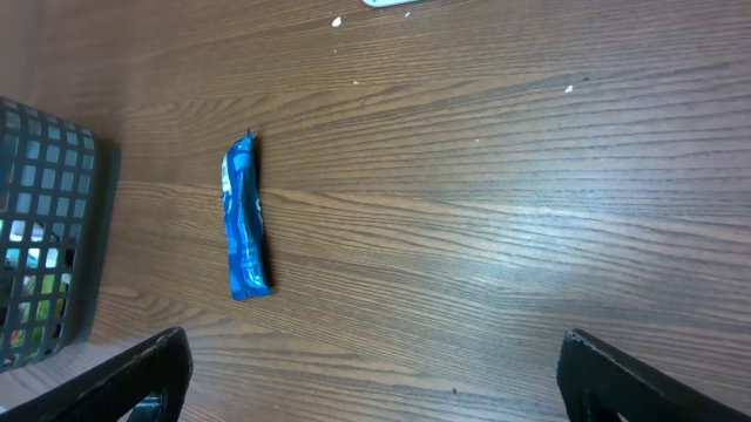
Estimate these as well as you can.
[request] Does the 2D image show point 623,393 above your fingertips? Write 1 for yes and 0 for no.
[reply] 0
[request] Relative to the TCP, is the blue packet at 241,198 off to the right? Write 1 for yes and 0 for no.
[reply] 0
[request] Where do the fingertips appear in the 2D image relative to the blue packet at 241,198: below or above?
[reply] below
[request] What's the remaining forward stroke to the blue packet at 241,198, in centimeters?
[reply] 33.2 centimeters
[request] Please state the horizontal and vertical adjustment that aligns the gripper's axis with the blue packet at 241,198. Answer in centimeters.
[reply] left: 15.4 centimeters, then down: 10.0 centimeters
